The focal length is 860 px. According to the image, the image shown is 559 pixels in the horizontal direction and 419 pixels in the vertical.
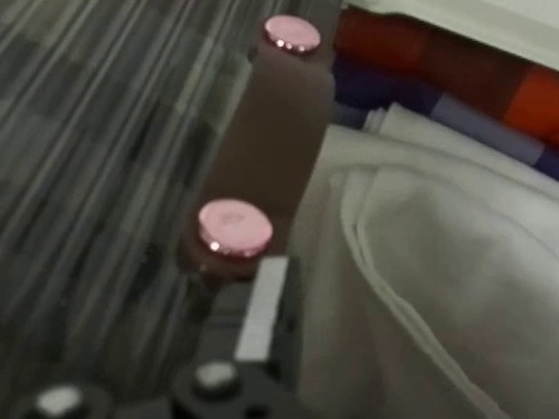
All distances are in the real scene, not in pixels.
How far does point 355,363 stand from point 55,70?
0.157 m

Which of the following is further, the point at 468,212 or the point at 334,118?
the point at 334,118

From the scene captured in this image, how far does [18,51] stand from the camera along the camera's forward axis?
0.213m

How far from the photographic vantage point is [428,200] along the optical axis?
0.296 metres

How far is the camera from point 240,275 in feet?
0.566

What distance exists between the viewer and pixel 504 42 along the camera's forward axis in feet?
0.934

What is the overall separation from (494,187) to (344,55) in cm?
7.7

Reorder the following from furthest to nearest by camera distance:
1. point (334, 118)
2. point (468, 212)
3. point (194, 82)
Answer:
point (334, 118) > point (468, 212) > point (194, 82)

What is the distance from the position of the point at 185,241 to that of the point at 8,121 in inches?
2.00

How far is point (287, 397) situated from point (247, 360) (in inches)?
0.43

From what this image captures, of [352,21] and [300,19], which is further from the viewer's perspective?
[352,21]

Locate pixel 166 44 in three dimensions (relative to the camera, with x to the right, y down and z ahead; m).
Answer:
(-0.029, -0.043, 0.229)

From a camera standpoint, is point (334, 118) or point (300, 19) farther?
point (334, 118)

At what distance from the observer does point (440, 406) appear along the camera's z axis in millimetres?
301

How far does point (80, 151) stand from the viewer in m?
0.194

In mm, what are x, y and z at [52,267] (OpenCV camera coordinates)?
(-43, 11, 170)

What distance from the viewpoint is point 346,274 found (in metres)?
0.303

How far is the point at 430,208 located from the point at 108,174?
138mm

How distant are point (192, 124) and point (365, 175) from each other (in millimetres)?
108

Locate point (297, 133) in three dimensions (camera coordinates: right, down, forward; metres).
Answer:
(0.004, -0.018, 0.199)

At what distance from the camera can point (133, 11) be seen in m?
0.236

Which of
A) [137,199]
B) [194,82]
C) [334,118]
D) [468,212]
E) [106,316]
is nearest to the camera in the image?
[106,316]

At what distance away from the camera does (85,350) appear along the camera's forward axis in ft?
0.519
